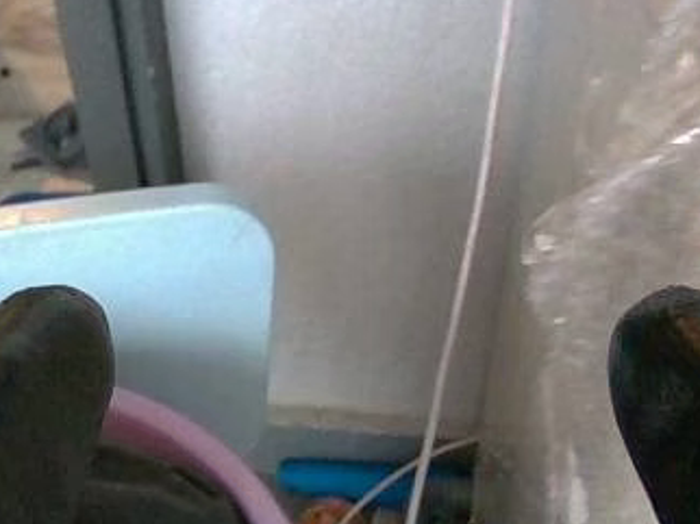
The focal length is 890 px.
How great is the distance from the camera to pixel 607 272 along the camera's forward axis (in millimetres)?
246

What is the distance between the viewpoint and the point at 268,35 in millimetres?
751

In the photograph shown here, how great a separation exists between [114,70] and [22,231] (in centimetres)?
34.3

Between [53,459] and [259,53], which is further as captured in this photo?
[259,53]

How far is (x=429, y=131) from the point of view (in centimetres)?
79.4

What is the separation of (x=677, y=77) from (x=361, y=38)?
1.798 feet

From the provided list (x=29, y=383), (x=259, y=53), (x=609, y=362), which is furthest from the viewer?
(x=259, y=53)

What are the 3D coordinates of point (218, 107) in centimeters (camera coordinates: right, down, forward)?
(-11.8, -13.8, 79.3)

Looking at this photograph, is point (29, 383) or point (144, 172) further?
point (144, 172)

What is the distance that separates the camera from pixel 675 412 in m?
0.09

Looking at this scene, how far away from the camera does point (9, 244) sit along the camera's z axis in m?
0.40

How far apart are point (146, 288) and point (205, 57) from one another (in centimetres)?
39.3

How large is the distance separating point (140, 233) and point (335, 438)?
687 millimetres

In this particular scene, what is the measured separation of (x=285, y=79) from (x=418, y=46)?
11.8 centimetres

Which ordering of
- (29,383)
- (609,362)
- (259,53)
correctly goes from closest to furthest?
(29,383)
(609,362)
(259,53)

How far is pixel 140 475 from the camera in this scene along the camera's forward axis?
330 mm

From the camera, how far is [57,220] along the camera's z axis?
1.306 feet

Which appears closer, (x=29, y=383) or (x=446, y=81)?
(x=29, y=383)

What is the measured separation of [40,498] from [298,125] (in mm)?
736

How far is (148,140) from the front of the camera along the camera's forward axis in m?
0.76

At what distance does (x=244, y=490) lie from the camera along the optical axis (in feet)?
1.09

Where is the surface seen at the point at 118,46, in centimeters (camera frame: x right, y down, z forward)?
(-18.5, -17.1, 70.0)

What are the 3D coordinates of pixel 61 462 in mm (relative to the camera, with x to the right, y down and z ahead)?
(-28, 20, 85)
